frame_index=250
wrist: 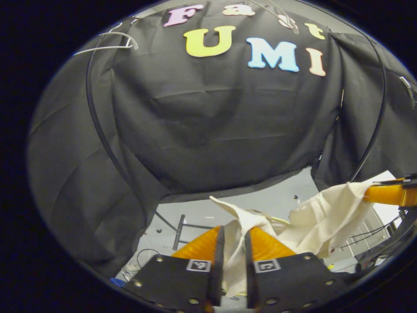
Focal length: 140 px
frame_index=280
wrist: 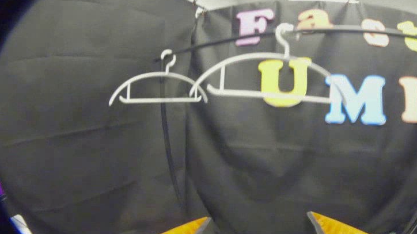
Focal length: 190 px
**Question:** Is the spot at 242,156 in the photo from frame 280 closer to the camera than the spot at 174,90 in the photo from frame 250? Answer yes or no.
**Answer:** no

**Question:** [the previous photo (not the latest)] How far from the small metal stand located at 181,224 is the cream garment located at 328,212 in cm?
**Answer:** 101.2 cm

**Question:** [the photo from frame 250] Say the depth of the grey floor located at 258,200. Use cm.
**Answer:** 103.0 cm

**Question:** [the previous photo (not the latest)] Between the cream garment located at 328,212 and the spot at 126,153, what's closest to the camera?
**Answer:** the cream garment located at 328,212

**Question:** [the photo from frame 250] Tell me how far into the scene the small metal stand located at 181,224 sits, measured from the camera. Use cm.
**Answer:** 93.6 cm

